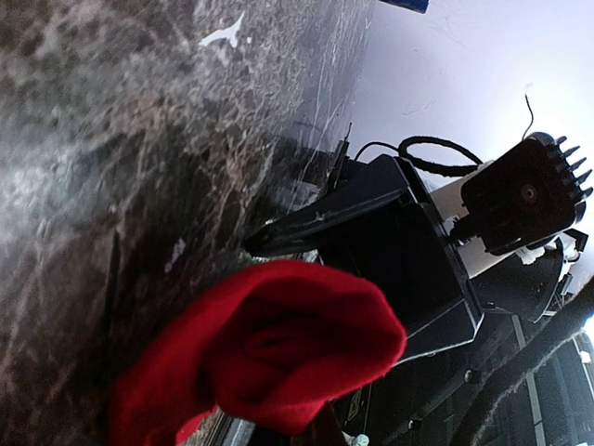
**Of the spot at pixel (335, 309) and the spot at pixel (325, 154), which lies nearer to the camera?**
The spot at pixel (335, 309)

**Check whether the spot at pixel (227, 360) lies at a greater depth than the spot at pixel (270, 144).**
No

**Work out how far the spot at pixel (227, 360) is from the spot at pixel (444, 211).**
12.8 cm

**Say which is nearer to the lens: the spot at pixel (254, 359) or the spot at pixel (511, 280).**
The spot at pixel (254, 359)

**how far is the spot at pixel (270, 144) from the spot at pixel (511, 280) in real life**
17.7 cm

